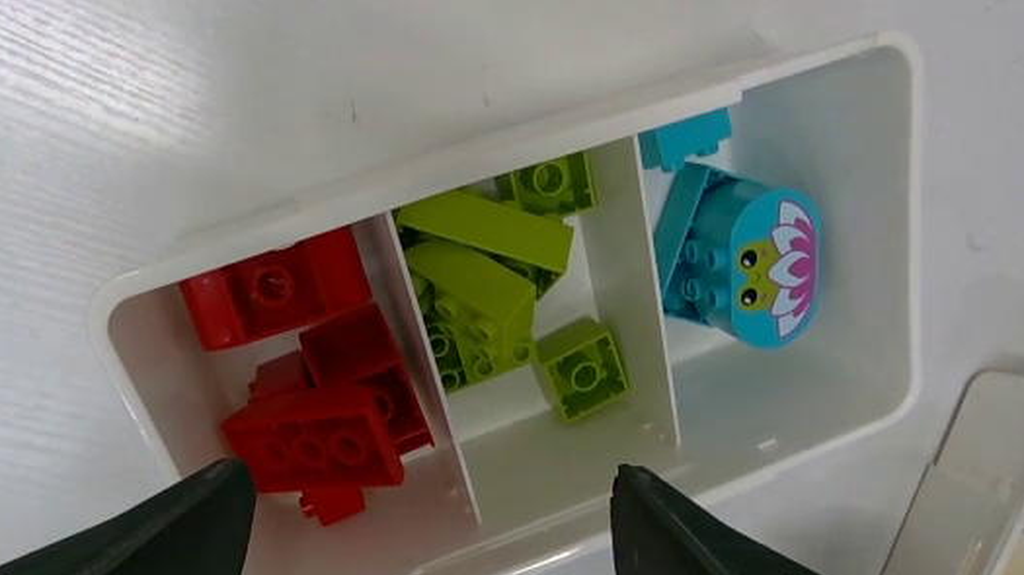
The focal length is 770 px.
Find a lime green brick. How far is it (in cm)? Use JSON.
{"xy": [578, 357], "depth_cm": 32.5}
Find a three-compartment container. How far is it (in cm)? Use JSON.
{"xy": [510, 494], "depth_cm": 30.5}
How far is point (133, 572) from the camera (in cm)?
10.0
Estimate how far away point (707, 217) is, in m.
0.307
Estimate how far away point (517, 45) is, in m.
0.294
